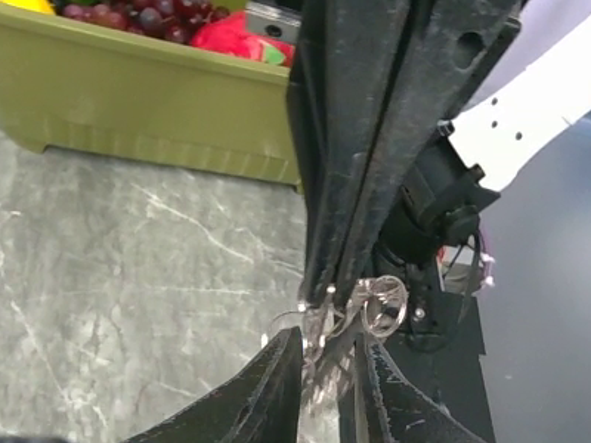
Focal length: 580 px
**In three-dimensional space, how far apart are point (27,45) and point (365,81)? Round it.**
~36cm

**Estimate the true distance between point (268,325) and point (427,303). Round it.**
~16cm

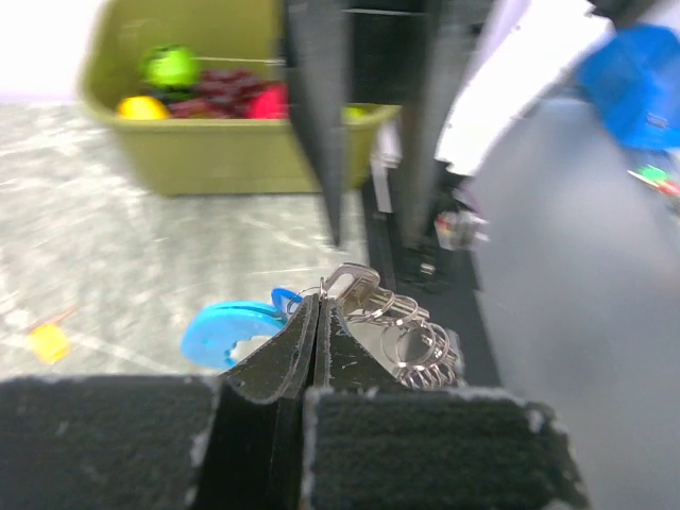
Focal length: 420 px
**In three-dimensional space, how far apart are point (167,458) and point (98,342)? Round it.**
~54cm

**Estimate the true distance between point (35,301) and point (375,300). Round it.**
~51cm

